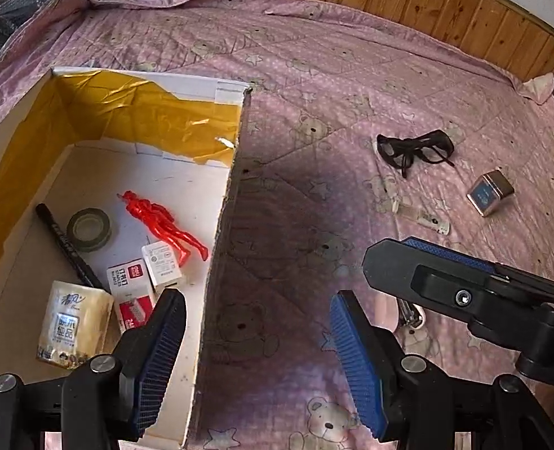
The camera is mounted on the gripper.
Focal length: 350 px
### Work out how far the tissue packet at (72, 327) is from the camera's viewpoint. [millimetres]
240 mm

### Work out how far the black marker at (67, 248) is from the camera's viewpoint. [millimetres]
295 mm

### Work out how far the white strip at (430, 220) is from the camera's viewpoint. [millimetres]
413 mm

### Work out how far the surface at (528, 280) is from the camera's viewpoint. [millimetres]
94 mm

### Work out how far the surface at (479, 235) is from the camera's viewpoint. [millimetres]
425 mm

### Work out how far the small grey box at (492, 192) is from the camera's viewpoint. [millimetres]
421 mm

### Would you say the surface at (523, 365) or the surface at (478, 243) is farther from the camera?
the surface at (478, 243)

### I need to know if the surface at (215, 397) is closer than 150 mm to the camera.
no

